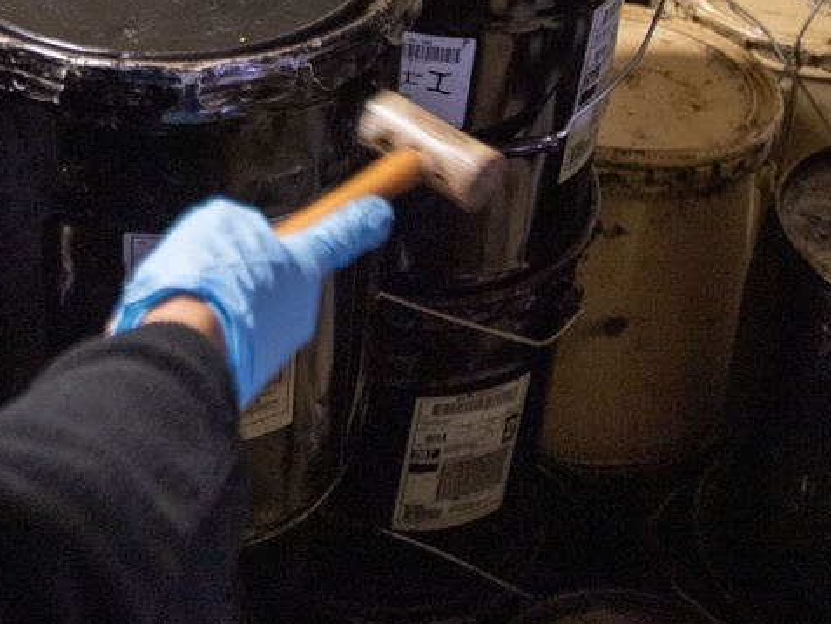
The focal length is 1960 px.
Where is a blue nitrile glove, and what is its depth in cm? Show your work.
Position in the image: (253, 278)
Edge pixels: (114, 316), (385, 236)
Apparent size = sqrt((385 - 114)^2 + (316 - 236)^2) = 283 px
Actual size ≈ 13.7 cm
Distance from the camera = focal length * actual size / apparent size = 1960 * 13.7 / 283 = 94.9 cm
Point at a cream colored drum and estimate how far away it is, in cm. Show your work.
Position in the image: (662, 253)
Edge pixels: (621, 469), (708, 30)
Apparent size = sqrt((708 - 621)^2 + (469 - 30)^2) = 448 px
Actual size ≈ 35.6 cm
Distance from the camera = focal length * actual size / apparent size = 1960 * 35.6 / 448 = 155.8 cm
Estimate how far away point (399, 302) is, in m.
1.288
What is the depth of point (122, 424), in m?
0.831
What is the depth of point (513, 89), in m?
1.214
